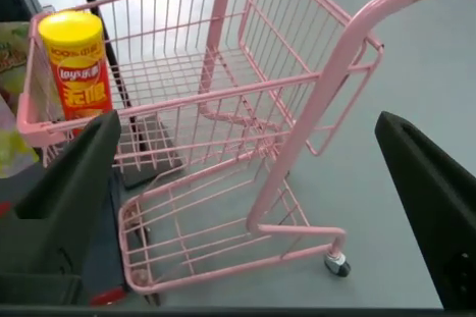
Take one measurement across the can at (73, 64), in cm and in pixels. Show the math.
Real size: about 6.3 cm
Opposite edges: (51, 67), (105, 60)
Size in pixels = sqrt((105 - 51)^2 + (67 - 60)^2) = 54 px
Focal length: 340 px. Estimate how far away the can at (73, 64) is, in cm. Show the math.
Depth = focal length * real size / size in pixels = 340 * 6.3 / 54 = 39.7 cm
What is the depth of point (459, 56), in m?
1.720
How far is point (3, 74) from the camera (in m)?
0.651
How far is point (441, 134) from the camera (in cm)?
139.1
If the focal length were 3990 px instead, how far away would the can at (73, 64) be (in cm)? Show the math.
Depth = focal length * real size / size in pixels = 3990 * 6.3 / 54 = 465.5 cm
